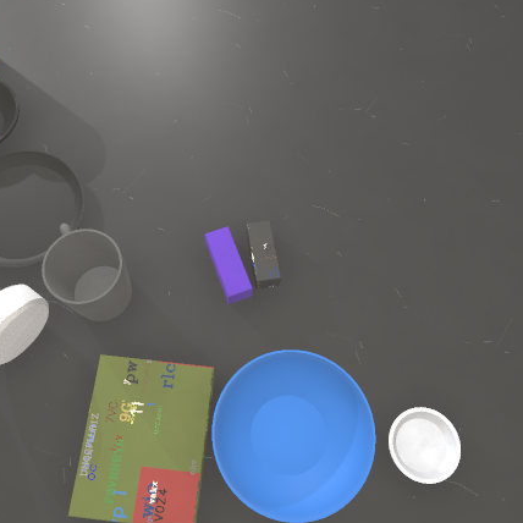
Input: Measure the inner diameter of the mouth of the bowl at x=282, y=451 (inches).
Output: roughly 6.0 inches
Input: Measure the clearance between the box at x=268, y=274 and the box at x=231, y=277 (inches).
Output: roughly 0.3 inches
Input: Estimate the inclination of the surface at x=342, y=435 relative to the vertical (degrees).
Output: roughly 53 deg
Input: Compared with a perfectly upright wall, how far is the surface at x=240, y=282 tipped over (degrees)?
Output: roughly 90 deg
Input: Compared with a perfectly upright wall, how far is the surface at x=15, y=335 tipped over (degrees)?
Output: roughly 0 deg
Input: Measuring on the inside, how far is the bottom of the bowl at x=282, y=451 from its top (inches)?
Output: roughly 2.1 inches
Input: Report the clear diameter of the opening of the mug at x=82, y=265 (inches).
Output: roughly 2.9 inches
